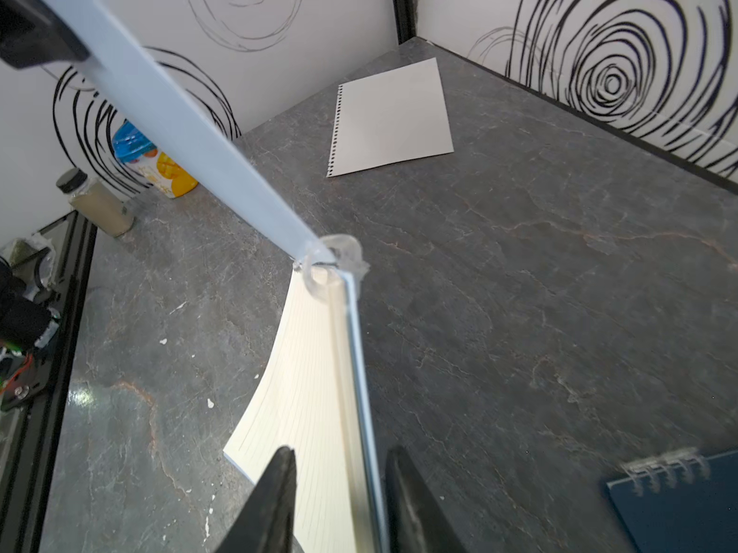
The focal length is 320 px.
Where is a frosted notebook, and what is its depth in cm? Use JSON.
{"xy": [391, 122], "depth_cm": 48.5}
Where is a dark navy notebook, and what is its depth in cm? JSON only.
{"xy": [714, 508], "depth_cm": 18.3}
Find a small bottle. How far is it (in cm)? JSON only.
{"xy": [90, 196], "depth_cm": 49.5}
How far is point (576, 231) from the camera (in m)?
0.303
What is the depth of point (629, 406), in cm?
22.1
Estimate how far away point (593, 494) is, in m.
0.203
